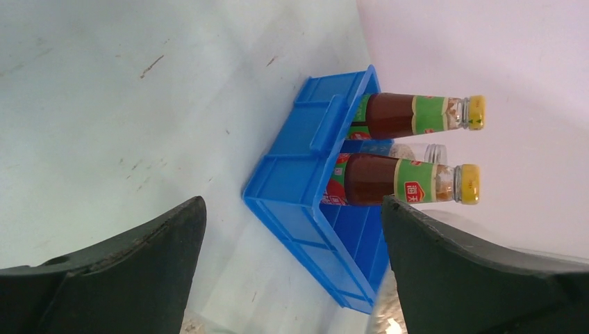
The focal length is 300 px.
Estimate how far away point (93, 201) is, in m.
0.179
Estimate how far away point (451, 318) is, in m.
0.083
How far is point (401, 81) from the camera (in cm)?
58.9
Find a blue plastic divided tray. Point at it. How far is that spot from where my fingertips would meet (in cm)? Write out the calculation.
Where the fingertips would meet: at (293, 203), depth ≈ 14.9 cm
Blue plastic divided tray: at (330, 234), depth ≈ 26.6 cm
Ahead = object depth - fingertip depth = 26.6 - 14.9 = 11.7 cm
Right of the fingertips ≈ 3.2 cm
Down from the fingertips ≈ 4.2 cm
Distance = sqrt(ahead^2 + right^2 + down^2) = sqrt(11.7^2 + 3.2^2 + 4.2^2) = 12.8 cm
